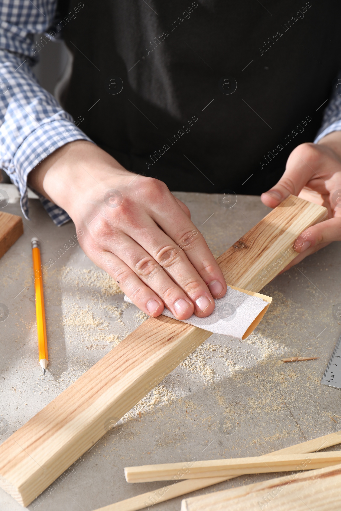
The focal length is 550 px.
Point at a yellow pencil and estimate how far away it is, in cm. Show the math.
Pixel: (39, 305)
Edges: (34, 237), (44, 374)
Apparent size = sqrt((44 - 34)^2 + (374 - 237)^2) = 137 px
True size: about 13.4 cm
Depth = focal length * true size / apparent size = 550 * 13.4 / 137 = 53.8 cm
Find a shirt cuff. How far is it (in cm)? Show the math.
Pixel: (36, 156)
Edges: (26, 218), (53, 121)
Apparent size = sqrt((53 - 26)^2 + (218 - 121)^2) = 101 px
True size: about 11.0 cm
Depth = focal length * true size / apparent size = 550 * 11.0 / 101 = 59.9 cm
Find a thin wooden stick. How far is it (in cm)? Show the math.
Pixel: (299, 359)
Edges: (279, 360), (319, 358)
Apparent size = sqrt((319 - 279)^2 + (360 - 358)^2) = 40 px
True size: about 3.7 cm
Depth = focal length * true size / apparent size = 550 * 3.7 / 40 = 50.9 cm
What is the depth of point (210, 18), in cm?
66.1
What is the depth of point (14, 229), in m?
0.601
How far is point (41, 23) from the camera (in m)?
0.670
